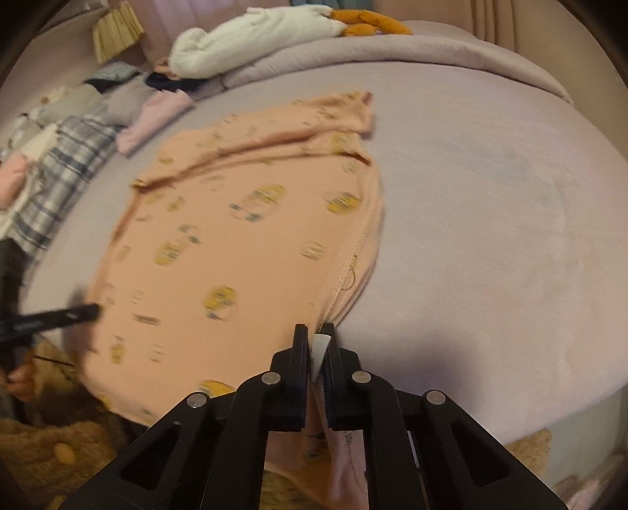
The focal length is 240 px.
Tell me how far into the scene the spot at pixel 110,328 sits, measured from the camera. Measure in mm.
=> Approx. 156 millimetres
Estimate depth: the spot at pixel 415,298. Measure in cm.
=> Approx. 12.2 centimetres
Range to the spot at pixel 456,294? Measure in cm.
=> Approx. 11.7 centimetres
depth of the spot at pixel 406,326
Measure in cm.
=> Approx. 11.5 centimetres
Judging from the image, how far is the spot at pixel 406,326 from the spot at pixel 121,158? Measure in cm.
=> Approx. 84.1 centimetres
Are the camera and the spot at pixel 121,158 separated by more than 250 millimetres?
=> Yes
